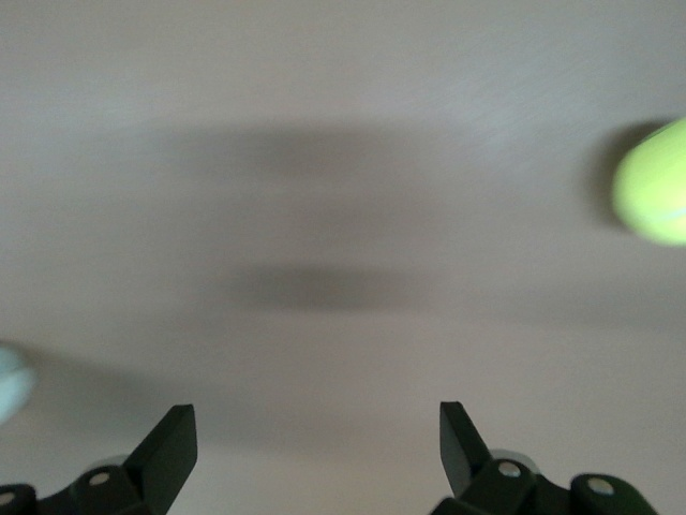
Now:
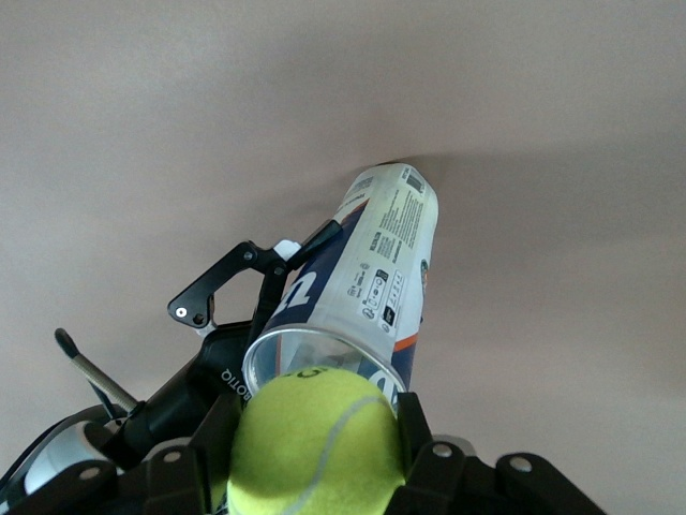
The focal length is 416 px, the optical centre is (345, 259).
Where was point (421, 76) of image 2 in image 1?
[13, 281]
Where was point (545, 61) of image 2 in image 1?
[100, 298]
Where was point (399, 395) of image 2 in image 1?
on the gripper
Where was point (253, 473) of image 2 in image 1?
moved
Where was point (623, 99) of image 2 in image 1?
[156, 340]
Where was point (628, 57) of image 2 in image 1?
[154, 313]
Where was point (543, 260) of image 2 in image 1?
[119, 451]
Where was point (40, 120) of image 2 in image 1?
out of view
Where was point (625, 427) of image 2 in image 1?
out of view
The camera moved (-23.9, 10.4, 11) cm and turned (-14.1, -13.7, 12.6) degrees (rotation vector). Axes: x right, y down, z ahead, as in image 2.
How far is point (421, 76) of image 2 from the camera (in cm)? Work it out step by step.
Match in image 1: (13, 281)
Lens distortion: small
Corrected for the turn = (13, 281) rotated by (14.1, 13.7, -12.6) degrees = (152, 235)
Shift in x = 152 - 421 = -269 px
Pixels from centre = 152 - 345 = -193 px
Depth = (focal length · move right - pixels from centre · move ahead) / shift = (416 · (-23.9) - (-193) · 11) / (-269) = (-9942.4 - (-2123)) / (-269) = -7819.4 / (-269) = 29.1 cm
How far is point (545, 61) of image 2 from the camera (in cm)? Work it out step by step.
Match in image 1: (100, 298)
Lens distortion: small
Corrected for the turn = (100, 298) rotated by (14.1, 13.7, -12.6) degrees = (222, 234)
Shift in x = 222 - 545 = -323 px
Pixels from centre = 222 - 345 = -123 px
Depth = (focal length · move right - pixels from centre · move ahead) / shift = (416 · (-23.9) - (-123) · 11) / (-323) = (-9942.4 - (-1353)) / (-323) = -8589.4 / (-323) = 26.6 cm
